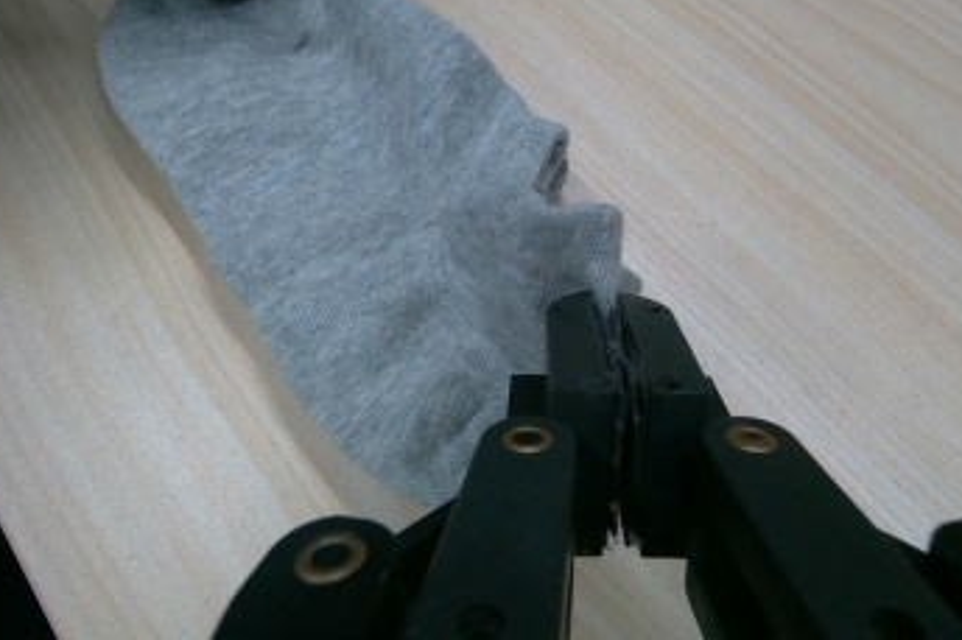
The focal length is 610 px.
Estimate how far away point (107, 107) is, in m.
0.163
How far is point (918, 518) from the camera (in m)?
0.130
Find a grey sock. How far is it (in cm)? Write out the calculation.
Location: (364, 166)
Endpoints: (228, 278), (511, 93)
Apparent size = sqrt((511 - 228)^2 + (278 - 93)^2) = 338 px
Real size: about 7.7 cm
Depth = focal length * real size / apparent size = 610 * 7.7 / 338 = 13.9 cm
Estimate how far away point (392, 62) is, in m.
0.154
